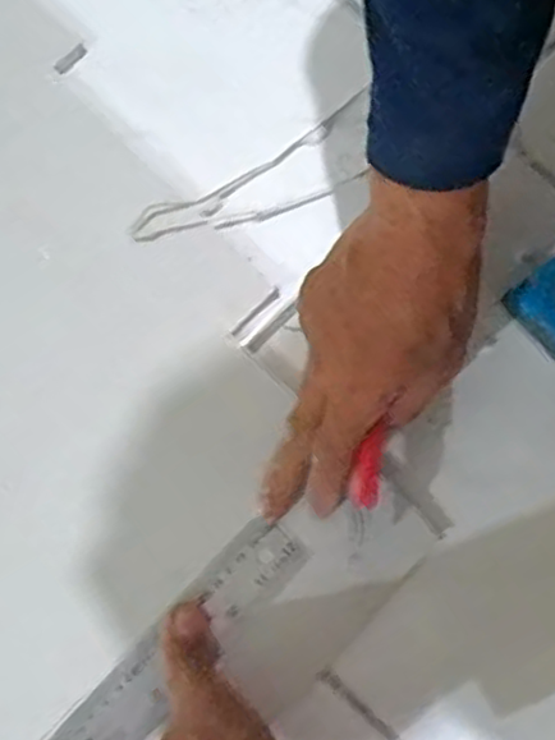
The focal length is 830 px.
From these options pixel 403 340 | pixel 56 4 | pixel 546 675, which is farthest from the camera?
pixel 56 4

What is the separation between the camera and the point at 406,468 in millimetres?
463

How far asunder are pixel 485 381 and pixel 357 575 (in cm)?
13.3

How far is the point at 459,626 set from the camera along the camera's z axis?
0.444 meters

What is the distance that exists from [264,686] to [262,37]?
38.6cm

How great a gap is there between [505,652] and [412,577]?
6.5cm

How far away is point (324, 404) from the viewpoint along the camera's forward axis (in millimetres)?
399

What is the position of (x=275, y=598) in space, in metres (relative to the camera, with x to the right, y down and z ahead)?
(-0.001, 0.121, 0.442)

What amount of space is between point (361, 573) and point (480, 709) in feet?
0.311

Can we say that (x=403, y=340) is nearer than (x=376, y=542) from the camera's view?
Yes

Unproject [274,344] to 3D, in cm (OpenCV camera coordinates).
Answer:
(-0.2, -1.5, 47.5)

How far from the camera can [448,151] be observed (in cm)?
35.7

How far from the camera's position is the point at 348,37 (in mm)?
527

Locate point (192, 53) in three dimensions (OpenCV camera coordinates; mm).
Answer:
(-53, -200, 524)

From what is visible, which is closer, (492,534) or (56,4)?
(492,534)

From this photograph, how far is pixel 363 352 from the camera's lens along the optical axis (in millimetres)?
377

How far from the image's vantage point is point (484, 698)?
436mm

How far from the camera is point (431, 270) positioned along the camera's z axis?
37.1 cm

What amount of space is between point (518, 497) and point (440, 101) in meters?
0.225

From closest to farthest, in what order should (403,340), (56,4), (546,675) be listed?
(403,340) → (546,675) → (56,4)

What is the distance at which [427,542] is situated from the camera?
0.447m

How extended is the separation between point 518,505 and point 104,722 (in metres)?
0.246

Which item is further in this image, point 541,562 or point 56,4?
point 56,4
